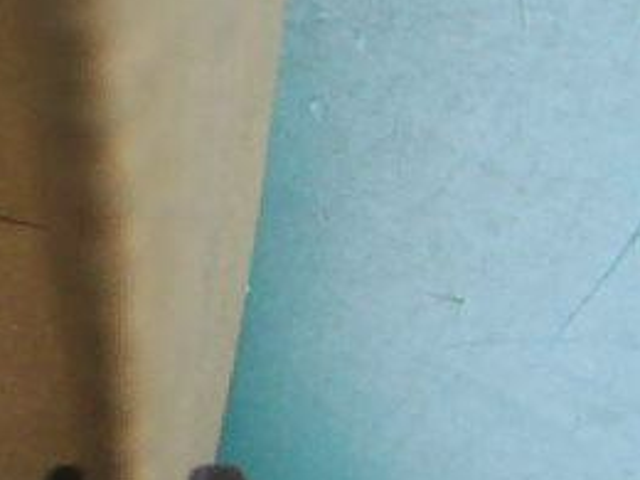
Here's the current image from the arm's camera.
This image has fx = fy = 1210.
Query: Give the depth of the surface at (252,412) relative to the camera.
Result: 24.6 cm
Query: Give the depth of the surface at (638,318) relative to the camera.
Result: 25.2 cm
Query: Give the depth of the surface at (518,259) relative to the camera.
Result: 25.3 cm
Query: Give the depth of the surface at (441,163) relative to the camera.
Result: 25.5 cm
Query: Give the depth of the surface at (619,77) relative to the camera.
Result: 26.0 cm
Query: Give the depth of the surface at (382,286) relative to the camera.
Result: 25.1 cm
